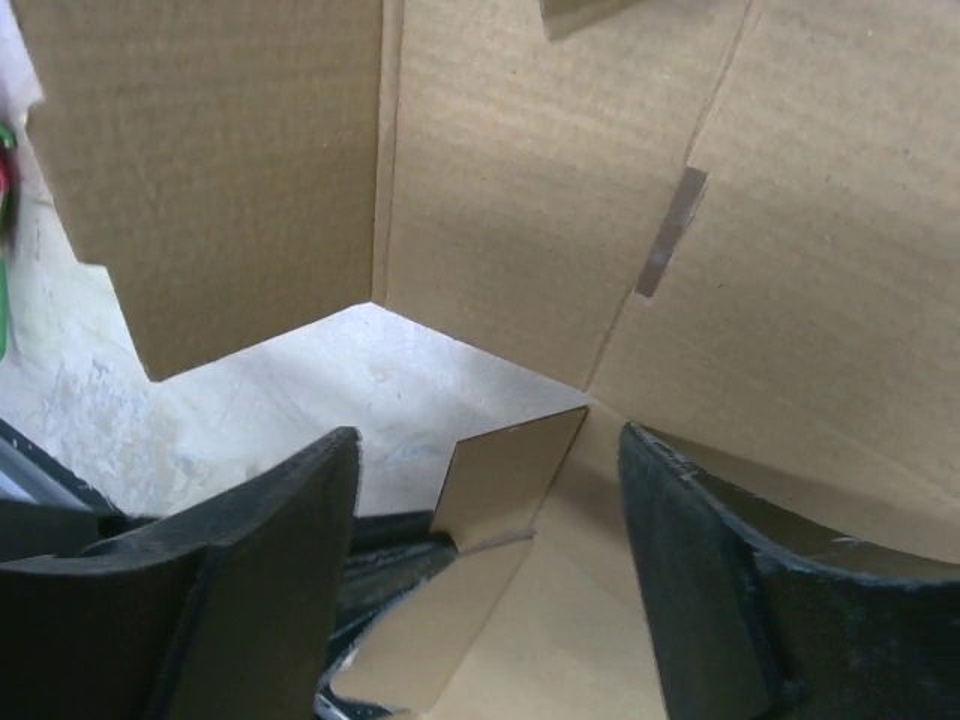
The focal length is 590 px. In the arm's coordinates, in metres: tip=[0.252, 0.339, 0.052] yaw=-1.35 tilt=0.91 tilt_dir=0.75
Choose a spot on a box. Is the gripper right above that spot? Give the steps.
Box: at (495, 171)
Going straight down, the gripper lands at: (486, 440)
Offset right in the picture ≈ 0.006 m
Offset up in the picture ≈ 0.063 m
Picture right, in the arm's axes = (cos(yaw), sin(yaw)) = (cos(-1.35), sin(-1.35)) = (0.219, -0.976)
Picture up, in the arm's axes = (-sin(yaw), cos(yaw)) = (0.976, 0.219)
Move = offset right · picture right + offset up · picture up = 0.006 · (0.219, -0.976) + 0.063 · (0.976, 0.219) = (0.063, 0.008) m
Target = tip + move = (0.252, 0.339) + (0.063, 0.008) = (0.315, 0.347) m
Distance to move = √(0.063² + 0.008²) = 0.064 m
Lined up (within 0.02 m)? 0.064 ≥ 0.02, so no
